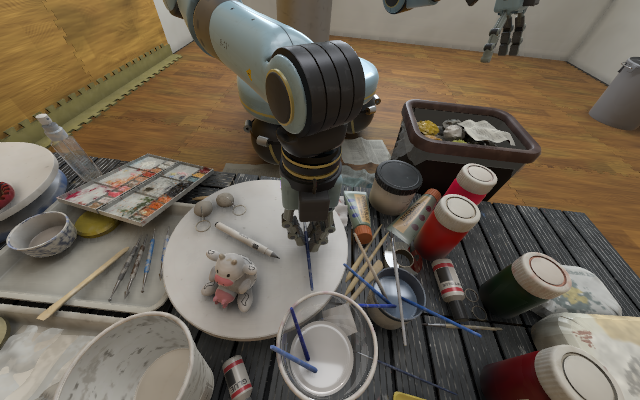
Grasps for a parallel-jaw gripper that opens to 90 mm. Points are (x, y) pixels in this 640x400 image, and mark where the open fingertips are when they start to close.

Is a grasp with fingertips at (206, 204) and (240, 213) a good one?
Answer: No

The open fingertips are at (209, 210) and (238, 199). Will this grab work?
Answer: No

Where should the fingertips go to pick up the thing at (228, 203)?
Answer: [[223, 190], [229, 217]]

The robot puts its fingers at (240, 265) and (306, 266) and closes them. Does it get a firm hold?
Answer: No

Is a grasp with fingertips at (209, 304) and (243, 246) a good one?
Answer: Yes

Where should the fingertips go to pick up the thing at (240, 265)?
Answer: [[201, 262], [257, 287]]

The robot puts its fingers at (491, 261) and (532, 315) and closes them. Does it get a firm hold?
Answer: No

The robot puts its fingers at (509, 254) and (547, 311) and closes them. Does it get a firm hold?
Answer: Yes

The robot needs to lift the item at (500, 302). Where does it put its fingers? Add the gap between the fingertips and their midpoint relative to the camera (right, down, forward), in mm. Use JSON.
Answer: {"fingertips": [[506, 257], [558, 306]], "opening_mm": 82, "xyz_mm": [312, 119, 355]}

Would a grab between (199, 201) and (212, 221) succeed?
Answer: Yes

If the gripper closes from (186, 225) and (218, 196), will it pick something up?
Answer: No

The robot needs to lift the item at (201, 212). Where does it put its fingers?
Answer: [[194, 203], [212, 221]]

